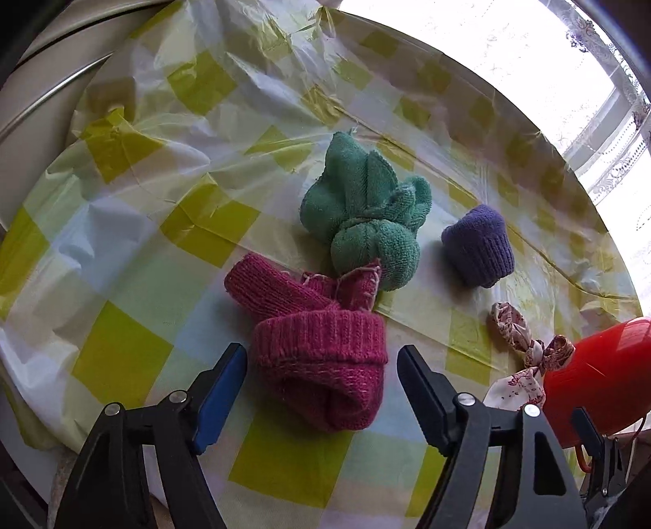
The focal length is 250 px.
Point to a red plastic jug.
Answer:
(601, 374)

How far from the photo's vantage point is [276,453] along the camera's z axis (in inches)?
4.25

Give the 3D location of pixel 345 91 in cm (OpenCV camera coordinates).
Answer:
(3.5, -26.7, 27.9)

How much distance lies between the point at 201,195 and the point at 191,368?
116mm

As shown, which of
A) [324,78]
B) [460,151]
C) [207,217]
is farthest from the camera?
[460,151]

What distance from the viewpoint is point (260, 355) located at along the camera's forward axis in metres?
0.105

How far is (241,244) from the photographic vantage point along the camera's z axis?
160 mm

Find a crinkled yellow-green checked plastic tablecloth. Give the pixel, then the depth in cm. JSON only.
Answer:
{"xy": [121, 358], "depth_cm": 10.3}

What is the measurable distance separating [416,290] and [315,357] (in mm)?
120

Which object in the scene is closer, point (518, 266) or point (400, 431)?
point (400, 431)

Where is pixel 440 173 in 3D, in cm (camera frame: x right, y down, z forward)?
(16.5, -14.8, 29.7)

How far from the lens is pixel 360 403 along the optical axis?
9.4 cm

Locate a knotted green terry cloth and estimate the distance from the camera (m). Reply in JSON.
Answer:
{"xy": [361, 212], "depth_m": 0.145}

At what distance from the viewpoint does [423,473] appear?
119 mm

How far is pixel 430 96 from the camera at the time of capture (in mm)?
308

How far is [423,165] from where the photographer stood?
0.960ft

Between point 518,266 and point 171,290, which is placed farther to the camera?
point 518,266

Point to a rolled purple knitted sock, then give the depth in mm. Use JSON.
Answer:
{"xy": [478, 246], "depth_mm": 175}

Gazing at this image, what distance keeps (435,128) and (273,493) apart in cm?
47.8

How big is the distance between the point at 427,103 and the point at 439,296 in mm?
343

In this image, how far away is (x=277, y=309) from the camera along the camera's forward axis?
119 millimetres
